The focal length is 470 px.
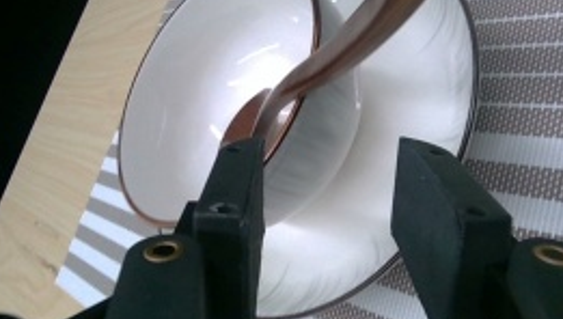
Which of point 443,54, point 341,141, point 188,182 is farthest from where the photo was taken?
point 188,182

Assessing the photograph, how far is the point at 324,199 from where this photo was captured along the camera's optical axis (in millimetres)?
213

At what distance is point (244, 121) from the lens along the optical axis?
216 millimetres

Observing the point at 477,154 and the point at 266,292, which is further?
the point at 266,292

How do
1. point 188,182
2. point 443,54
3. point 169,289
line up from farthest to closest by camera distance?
point 188,182 > point 443,54 > point 169,289

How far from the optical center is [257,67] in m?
0.226

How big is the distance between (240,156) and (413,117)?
0.399ft

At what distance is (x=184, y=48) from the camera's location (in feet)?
0.735

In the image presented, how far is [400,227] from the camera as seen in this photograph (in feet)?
0.343

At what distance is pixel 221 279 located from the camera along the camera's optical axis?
0.249 ft

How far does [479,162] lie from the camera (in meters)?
0.179

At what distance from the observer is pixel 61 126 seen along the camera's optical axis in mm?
470

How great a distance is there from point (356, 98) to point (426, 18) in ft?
0.185

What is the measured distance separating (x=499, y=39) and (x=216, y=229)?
165 mm

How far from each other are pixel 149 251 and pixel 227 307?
16mm

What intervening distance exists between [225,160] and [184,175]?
5.08 inches

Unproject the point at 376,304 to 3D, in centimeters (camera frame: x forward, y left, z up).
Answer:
(18.9, -3.8, -5.8)

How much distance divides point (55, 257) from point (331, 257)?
281 millimetres

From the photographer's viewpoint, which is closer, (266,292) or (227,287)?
(227,287)

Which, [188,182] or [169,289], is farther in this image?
[188,182]

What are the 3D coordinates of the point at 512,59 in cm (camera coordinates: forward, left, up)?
(18.4, -9.2, 4.0)

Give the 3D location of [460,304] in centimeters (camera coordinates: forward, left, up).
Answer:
(7.6, -2.9, -2.3)

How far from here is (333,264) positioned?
0.642 feet
